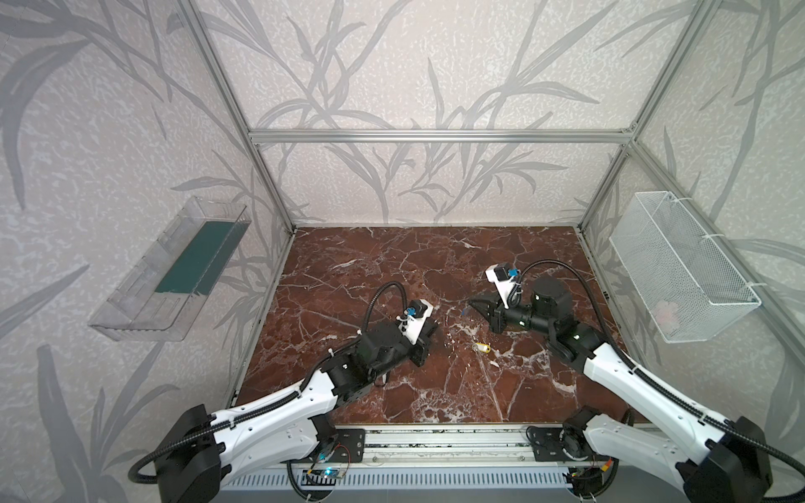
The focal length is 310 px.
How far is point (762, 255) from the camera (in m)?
0.627
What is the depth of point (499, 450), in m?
0.750
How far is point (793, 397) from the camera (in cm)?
57.6
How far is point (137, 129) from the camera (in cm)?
61.6
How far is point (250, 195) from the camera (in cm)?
101.0
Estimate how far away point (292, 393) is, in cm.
50.5
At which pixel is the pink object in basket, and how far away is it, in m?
(665, 311), 0.758 m
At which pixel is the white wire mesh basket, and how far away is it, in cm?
(697, 301), 62.1 cm
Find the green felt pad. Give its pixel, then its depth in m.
(201, 262), 0.645 m
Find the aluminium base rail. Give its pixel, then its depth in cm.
(496, 444), 77.0 cm
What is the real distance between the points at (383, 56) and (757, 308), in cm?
100.5
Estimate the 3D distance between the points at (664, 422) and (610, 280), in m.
0.763
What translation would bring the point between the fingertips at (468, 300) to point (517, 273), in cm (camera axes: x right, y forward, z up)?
8.5, -10.6, 7.3
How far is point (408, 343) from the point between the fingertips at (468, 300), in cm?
18.1
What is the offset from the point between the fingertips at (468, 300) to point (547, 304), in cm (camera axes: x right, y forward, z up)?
12.6, -16.0, 1.7
